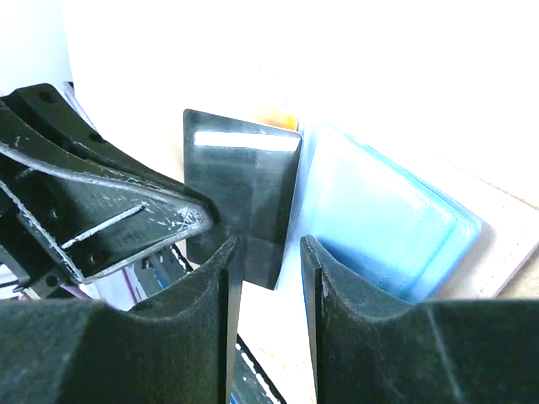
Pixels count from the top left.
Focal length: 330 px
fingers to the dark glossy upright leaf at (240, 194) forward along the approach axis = 0.8 inches
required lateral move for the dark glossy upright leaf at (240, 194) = left
